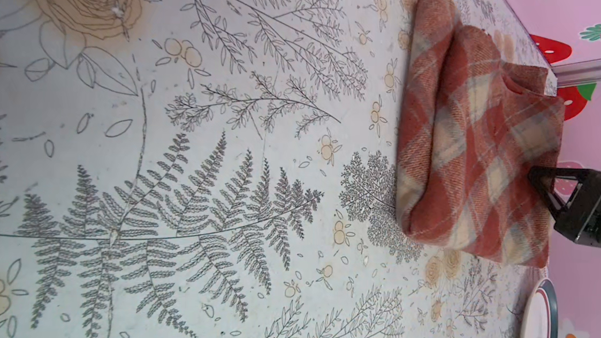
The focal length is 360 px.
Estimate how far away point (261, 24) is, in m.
0.22
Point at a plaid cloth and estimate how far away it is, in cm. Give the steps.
Position in the image: (480, 121)
Edge pixels: (466, 250), (490, 39)
Size in pixels = √((490 − 466)² + (250 − 39)²) = 212 px
Actual size ≈ 20.0 cm
Depth = focal length × actual size ÷ size in pixels = 360 × 20.0 ÷ 212 = 34.0 cm
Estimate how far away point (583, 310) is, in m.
0.66
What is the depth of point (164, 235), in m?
0.18
